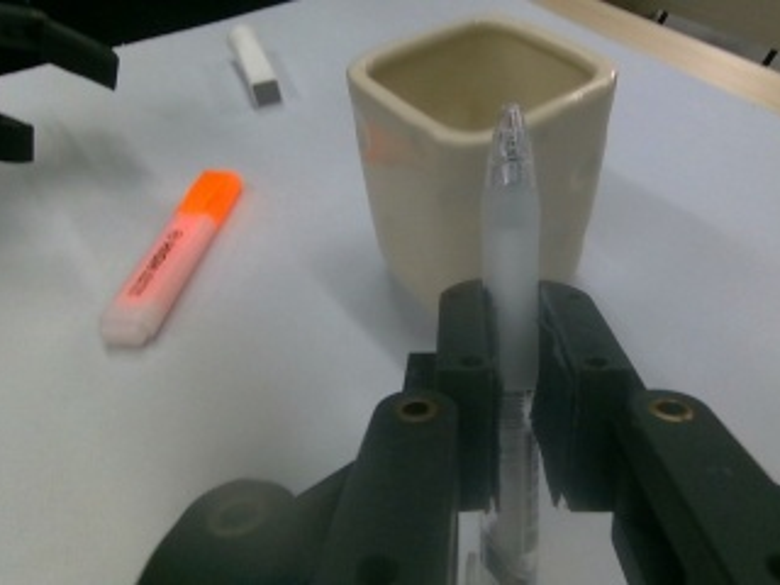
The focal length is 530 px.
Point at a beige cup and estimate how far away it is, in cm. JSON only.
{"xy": [432, 84], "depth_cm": 22.8}
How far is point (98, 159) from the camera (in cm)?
34.4
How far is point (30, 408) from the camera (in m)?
0.225
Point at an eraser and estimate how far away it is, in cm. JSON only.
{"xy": [252, 62], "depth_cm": 38.7}
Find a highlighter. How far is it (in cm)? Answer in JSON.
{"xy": [137, 310], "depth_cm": 24.2}
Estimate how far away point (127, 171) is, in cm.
33.5
